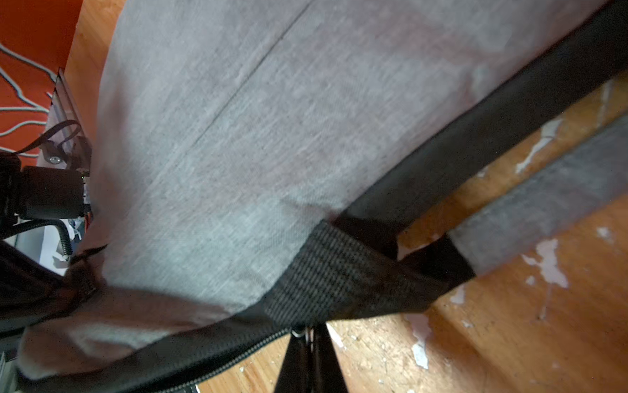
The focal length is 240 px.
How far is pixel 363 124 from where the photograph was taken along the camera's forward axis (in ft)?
0.265

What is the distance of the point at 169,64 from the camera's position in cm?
14.7

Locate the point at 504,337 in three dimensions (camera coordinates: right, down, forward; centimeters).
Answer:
(7.9, 5.5, 9.9)

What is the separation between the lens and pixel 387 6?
0.080 meters

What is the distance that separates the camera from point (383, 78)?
79mm

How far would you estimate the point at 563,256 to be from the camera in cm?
9.2

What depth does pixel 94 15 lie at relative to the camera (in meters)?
0.366

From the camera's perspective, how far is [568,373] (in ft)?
0.294

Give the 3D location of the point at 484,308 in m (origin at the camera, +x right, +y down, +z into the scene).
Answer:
(0.074, 0.045, 0.103)

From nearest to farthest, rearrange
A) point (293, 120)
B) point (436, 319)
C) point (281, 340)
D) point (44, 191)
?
point (293, 120) → point (436, 319) → point (281, 340) → point (44, 191)

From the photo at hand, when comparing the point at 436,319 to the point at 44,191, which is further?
the point at 44,191

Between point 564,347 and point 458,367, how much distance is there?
3.9cm

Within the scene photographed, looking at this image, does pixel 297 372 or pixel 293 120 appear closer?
pixel 297 372

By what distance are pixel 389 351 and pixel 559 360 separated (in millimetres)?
65

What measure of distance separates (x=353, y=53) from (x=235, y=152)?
0.059 metres

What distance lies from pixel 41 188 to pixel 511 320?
1.075ft

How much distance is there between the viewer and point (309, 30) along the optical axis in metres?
0.091
